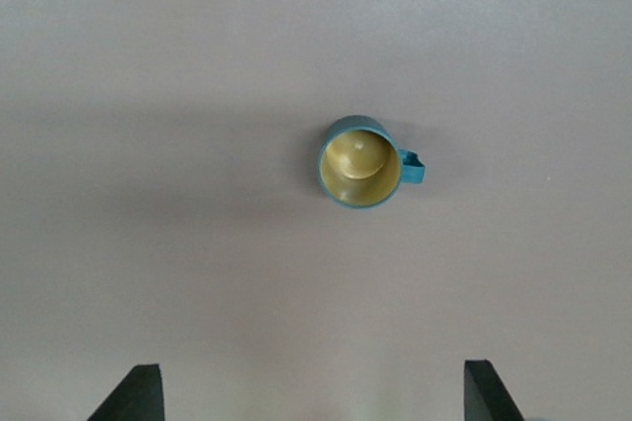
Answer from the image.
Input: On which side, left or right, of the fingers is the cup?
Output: right
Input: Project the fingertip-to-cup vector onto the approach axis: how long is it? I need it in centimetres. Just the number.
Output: 42.7
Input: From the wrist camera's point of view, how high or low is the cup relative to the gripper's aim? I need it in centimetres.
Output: up by 3.2
